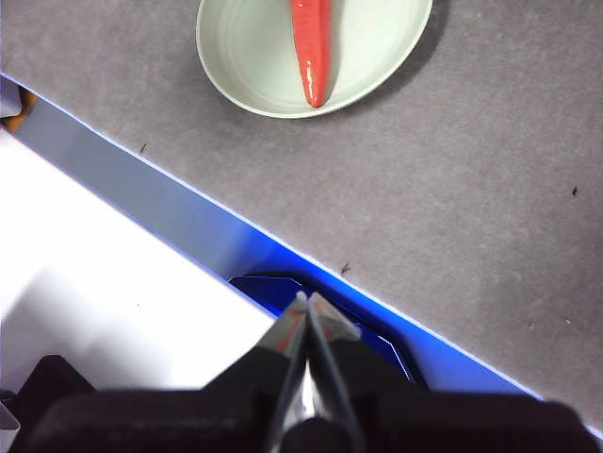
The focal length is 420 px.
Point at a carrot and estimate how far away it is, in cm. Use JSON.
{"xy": [315, 54], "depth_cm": 33.6}
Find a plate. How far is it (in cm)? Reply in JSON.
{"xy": [246, 47], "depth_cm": 38.1}
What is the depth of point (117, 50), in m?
0.421
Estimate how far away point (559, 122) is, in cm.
29.6
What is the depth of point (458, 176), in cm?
30.7
